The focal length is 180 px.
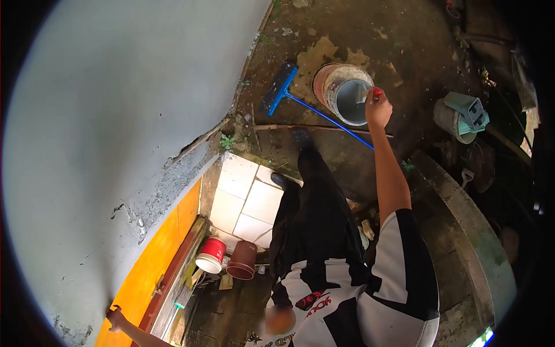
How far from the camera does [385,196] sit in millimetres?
375

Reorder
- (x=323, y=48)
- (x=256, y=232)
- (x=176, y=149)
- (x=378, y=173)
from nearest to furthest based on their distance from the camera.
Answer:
(x=378, y=173) → (x=176, y=149) → (x=323, y=48) → (x=256, y=232)

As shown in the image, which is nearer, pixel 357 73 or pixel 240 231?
pixel 357 73

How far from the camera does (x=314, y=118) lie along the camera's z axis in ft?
3.952

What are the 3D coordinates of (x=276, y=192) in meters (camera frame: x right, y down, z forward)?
(0.002, 0.203, 1.488)

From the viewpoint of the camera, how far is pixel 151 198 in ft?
1.863

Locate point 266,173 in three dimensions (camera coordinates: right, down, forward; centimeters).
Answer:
(-8.4, 4.2, 147.4)

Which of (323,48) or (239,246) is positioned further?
(239,246)

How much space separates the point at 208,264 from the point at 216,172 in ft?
3.481

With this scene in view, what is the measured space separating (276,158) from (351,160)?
615 mm

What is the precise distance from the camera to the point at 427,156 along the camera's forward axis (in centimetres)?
94.2

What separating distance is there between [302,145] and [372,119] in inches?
32.86

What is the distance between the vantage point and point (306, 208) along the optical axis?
0.651m

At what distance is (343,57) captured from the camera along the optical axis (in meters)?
0.958

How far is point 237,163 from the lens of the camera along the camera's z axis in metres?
1.452

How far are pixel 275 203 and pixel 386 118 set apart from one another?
1.240 meters

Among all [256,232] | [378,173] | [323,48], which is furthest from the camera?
[256,232]

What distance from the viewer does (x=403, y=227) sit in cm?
174.2

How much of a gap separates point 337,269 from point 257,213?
4.447 ft

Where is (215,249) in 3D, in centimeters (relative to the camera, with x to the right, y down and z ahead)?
(-72.3, 96.3, 188.1)

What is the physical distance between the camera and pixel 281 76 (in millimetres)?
1052

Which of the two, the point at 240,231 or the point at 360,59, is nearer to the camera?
the point at 360,59

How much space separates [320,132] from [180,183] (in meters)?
0.979
